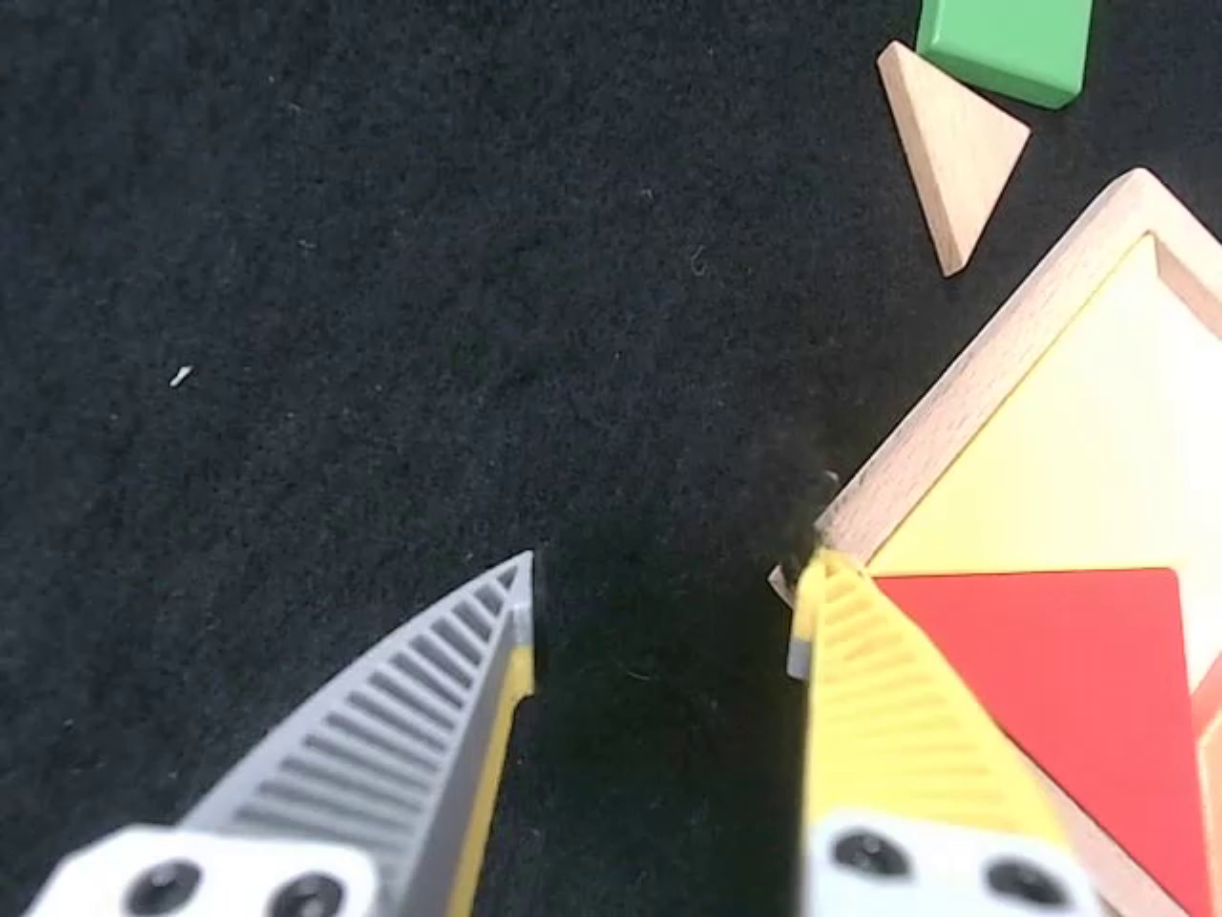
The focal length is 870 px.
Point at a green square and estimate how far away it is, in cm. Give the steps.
Pixel: (1005, 37)
Edges: (921, 55), (1085, 55)
Span in pixels = 1085 − 921 = 164 px
True span ≈ 3.6 cm
Distance from the camera = focal length × true span ÷ span in pixels = 870 × 3.6 ÷ 164 = 19.1 cm
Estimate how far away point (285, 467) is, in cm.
15.2
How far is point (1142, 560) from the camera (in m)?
0.18
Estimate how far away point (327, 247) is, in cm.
15.8
